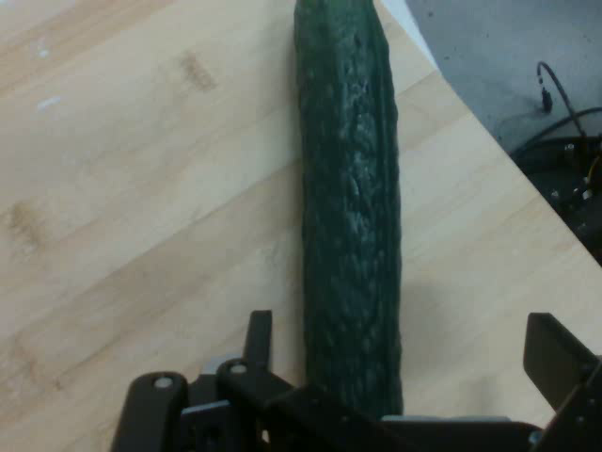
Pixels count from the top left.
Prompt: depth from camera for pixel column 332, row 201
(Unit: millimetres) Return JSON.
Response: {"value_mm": 209}

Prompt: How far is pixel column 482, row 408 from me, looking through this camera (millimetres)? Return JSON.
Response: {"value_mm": 226}

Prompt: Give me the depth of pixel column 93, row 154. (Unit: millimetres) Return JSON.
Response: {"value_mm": 247}

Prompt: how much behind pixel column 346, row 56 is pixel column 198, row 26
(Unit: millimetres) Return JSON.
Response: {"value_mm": 45}

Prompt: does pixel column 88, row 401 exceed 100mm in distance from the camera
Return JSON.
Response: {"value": true}

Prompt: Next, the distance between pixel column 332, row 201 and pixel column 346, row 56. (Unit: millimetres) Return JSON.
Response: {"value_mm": 58}

